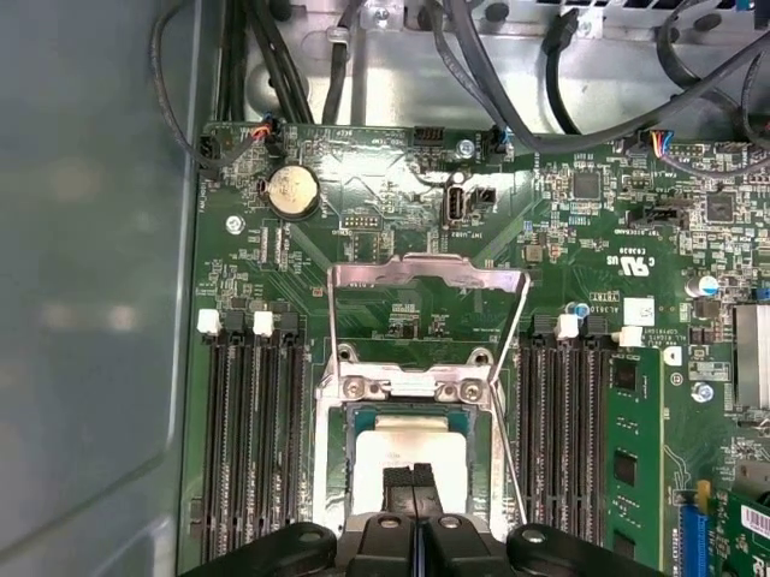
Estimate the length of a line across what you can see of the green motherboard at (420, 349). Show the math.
Physical span ≈ 22.4 cm
Edge pixels: (190, 347), (734, 353)
Apparent span = √((734 − 190)² + (353 − 347)²) = 544 px
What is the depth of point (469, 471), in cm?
18.8
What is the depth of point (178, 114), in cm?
18.0
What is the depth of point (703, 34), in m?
0.222
